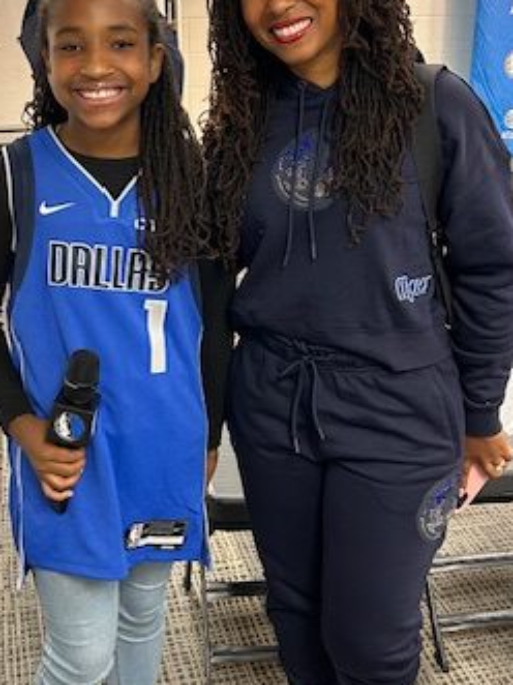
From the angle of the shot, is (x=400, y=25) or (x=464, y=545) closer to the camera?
(x=400, y=25)

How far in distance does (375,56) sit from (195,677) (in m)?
1.44

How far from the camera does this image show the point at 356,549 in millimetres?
1409

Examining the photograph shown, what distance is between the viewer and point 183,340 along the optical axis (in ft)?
4.24

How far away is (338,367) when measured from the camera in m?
1.34

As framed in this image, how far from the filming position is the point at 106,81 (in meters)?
1.18

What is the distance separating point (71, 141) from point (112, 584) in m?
0.64

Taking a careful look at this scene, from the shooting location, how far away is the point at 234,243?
4.32 feet

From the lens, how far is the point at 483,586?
2441 millimetres

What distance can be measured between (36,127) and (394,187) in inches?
20.4

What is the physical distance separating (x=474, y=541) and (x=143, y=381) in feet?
5.37

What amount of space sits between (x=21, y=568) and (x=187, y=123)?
2.24ft

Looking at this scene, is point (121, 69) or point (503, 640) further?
point (503, 640)

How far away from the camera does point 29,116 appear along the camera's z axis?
134cm

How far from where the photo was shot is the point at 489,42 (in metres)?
5.04

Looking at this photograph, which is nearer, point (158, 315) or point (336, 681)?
point (158, 315)

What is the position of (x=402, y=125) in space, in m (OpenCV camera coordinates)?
(0.20, -0.30, 1.26)

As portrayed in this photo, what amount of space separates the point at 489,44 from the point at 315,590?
421 cm

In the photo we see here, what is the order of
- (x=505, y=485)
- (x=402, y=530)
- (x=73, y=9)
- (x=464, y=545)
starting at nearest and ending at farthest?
(x=73, y=9), (x=402, y=530), (x=505, y=485), (x=464, y=545)

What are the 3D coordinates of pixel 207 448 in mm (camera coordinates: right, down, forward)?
(-77, 162, 1454)

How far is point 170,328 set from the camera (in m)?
1.28

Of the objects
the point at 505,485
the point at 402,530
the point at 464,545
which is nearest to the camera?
the point at 402,530

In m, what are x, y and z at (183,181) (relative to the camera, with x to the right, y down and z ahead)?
(-0.10, -0.22, 1.27)
